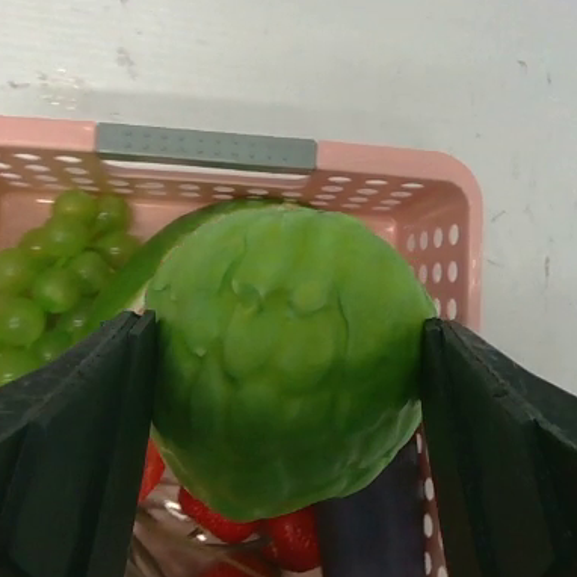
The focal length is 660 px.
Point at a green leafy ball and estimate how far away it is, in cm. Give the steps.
Position in the image: (284, 346)
Opposite edges: (284, 203), (302, 508)
Size in the image = sqrt((302 - 284)^2 + (508 - 203)^2) = 306 px
Physical size ≈ 6.4 cm
Depth = focal length * physical size / size in the image = 660 * 6.4 / 306 = 13.8 cm
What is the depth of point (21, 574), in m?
0.074
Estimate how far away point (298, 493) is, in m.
0.131
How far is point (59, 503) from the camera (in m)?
0.086
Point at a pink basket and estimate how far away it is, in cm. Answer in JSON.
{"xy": [203, 147], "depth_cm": 23.7}
